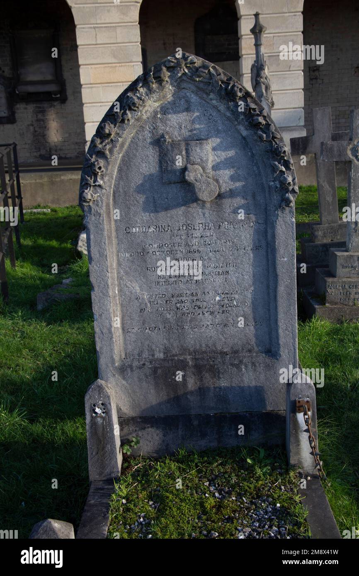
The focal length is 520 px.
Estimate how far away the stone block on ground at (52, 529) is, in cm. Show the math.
Edge pixels: (31, 531), (74, 531)
Actual size ≈ 18.3 cm
Size in pixels = 74 - 31 = 43 px
Depth = focal length · actual size / size in pixels = 520 · 18.3 / 43 = 221.3 cm
